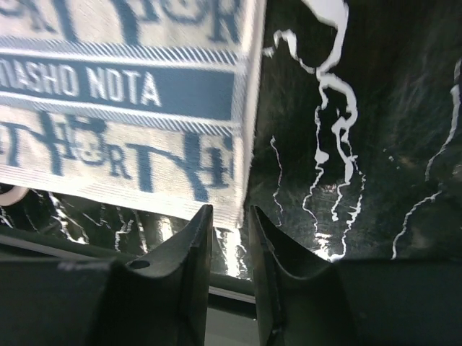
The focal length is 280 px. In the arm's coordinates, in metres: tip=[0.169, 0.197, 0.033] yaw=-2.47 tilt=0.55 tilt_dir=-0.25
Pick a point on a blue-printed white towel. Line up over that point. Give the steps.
Blue-printed white towel: at (128, 95)
Going straight down, the gripper lands at: (243, 193)
Gap right in the image ≈ -0.072 m
Gap up in the image ≈ 0.054 m
Image right, in the arm's axes = (cos(yaw), sin(yaw)) = (cos(-2.47), sin(-2.47)) = (-0.783, -0.622)
Image up, in the arm's axes = (-sin(yaw), cos(yaw)) = (0.622, -0.783)
Move = gap right * image right + gap up * image up = -0.072 * (-0.783, -0.622) + 0.054 * (0.622, -0.783) = (0.090, 0.003) m
Target = tip + move = (0.169, 0.197) + (0.090, 0.003) = (0.259, 0.200) m
Distance to move = sqrt(0.090^2 + 0.003^2) = 0.090 m
Lined up already (within 0.02 m)? 0.090 >= 0.02, so no
